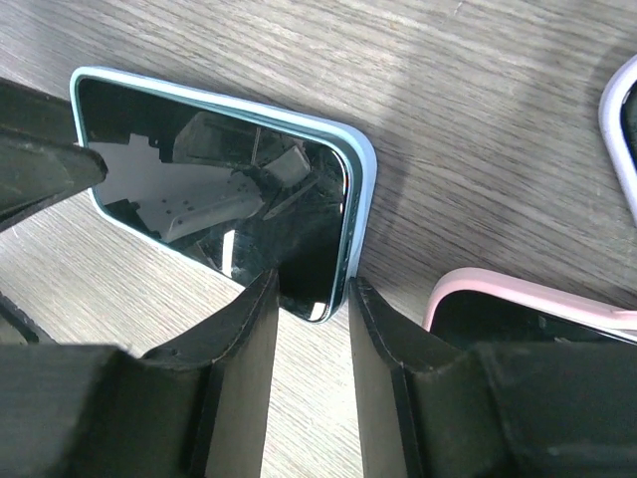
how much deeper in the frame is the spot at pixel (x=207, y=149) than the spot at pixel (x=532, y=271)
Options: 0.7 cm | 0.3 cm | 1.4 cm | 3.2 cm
3.2 cm
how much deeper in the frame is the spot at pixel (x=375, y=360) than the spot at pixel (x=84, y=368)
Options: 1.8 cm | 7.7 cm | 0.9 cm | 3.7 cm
3.7 cm
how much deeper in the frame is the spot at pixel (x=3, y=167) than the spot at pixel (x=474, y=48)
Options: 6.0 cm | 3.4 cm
3.4 cm
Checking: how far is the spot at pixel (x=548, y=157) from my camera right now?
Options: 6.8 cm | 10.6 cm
10.6 cm
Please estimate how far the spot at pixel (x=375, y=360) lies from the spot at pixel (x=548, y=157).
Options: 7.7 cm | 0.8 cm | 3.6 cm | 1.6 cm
7.7 cm
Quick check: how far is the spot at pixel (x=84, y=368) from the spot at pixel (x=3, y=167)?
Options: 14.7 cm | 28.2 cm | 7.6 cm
14.7 cm
